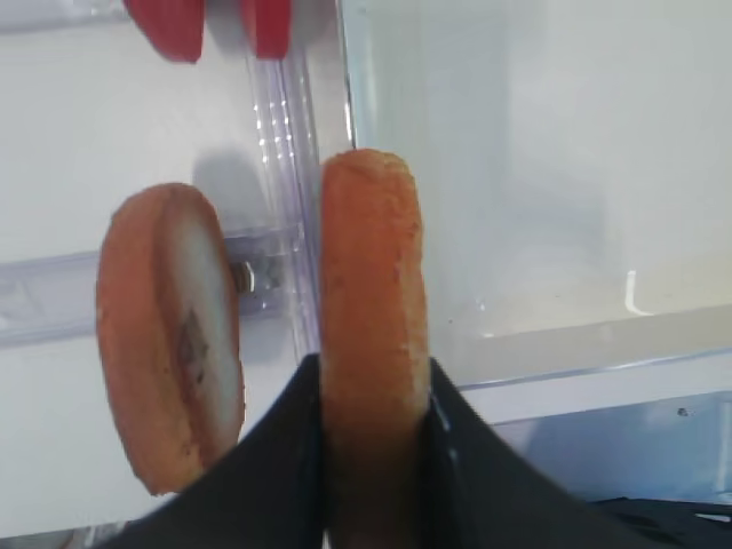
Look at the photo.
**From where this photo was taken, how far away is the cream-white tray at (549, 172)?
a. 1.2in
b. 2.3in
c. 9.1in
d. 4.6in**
c. 9.1in

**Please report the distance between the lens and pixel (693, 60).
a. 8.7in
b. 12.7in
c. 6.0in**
a. 8.7in

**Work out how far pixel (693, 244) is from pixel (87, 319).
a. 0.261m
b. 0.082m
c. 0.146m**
a. 0.261m

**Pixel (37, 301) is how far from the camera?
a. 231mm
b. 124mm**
a. 231mm

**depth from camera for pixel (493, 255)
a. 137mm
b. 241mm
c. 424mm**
b. 241mm

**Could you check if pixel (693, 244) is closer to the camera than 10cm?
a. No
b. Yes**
a. No

